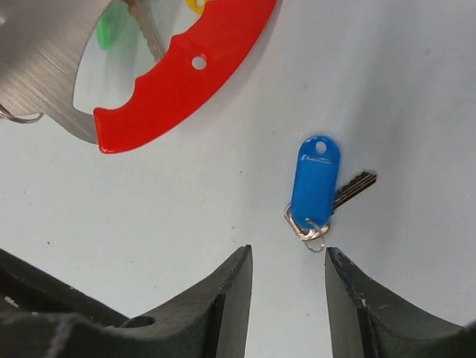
Which direction should a lid resting on the blue tag located at <319, 157> be shifted in the image to cover the yellow tag located at <193, 3> instead, left or right? Left.
To move the blue tag located at <319, 157> away from the middle of the image, do I slide it right or left? Right.
Suppose a hand presses on the camera-view right side of the yellow tag located at <193, 3> and shoves it sideways; will the yellow tag located at <193, 3> go away from the gripper or toward the gripper? Away from the gripper.
